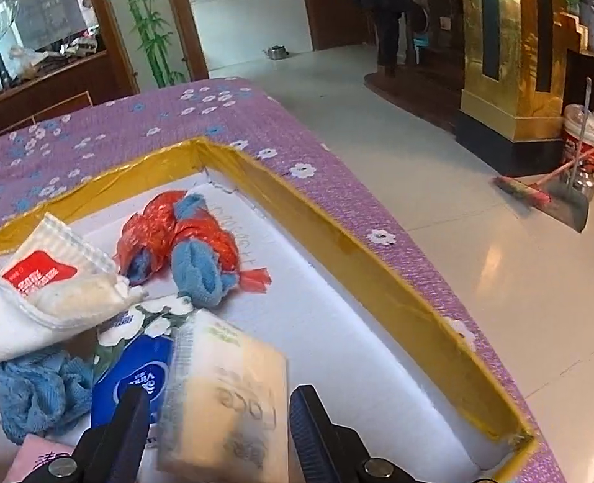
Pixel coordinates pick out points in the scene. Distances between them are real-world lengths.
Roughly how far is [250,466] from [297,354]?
0.237 feet

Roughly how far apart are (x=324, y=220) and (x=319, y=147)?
0.658 feet

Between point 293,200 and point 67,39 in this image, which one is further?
point 67,39

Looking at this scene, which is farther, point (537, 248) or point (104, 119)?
point (537, 248)

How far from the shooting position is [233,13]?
389.5 cm

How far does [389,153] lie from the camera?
2030 mm

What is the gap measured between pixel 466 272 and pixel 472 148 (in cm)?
104.3

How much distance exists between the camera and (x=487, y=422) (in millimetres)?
112

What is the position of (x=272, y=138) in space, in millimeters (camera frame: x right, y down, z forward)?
(-23, -110, 396)

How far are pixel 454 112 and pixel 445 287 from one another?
2.41 m

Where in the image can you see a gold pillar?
(493, 9)

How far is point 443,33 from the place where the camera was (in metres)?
2.85

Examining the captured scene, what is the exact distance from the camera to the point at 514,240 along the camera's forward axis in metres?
1.42

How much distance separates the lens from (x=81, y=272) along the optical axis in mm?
220

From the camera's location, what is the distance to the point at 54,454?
0.11 metres

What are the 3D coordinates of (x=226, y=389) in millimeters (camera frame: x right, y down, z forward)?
(-24, 52, 125)

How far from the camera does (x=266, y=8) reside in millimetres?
4004

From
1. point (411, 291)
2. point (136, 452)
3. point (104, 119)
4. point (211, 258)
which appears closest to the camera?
point (136, 452)
